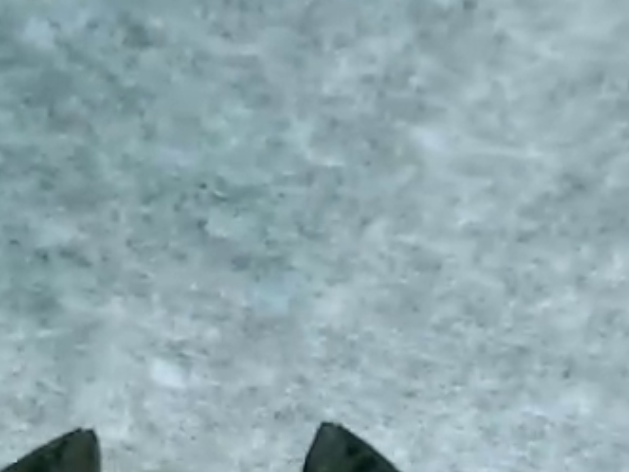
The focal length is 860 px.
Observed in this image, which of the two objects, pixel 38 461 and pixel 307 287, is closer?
pixel 38 461

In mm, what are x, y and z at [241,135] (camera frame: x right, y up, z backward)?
(-11, 15, -128)

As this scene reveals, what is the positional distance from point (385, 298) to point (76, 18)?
6.3 centimetres

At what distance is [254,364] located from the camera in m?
0.14

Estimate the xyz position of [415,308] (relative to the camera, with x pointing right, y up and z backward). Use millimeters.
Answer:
(16, -12, -141)

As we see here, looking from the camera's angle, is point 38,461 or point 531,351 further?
point 531,351

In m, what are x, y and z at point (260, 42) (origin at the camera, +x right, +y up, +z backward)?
(-0.008, 0.027, -0.124)

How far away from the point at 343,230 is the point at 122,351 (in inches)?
1.62

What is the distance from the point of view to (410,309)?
0.463ft

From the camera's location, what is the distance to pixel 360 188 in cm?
13.3

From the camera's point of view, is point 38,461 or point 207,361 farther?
point 207,361

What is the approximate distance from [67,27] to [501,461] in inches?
4.02

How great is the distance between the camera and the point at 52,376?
13.8cm

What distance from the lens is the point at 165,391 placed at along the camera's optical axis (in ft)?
0.47

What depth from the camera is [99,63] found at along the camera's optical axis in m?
0.12

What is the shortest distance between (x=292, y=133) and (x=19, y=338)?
5.5 centimetres

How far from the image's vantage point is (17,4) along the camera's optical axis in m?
0.12

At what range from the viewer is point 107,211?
0.13 m

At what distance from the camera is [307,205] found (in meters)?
0.13

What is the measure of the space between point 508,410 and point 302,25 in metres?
0.07
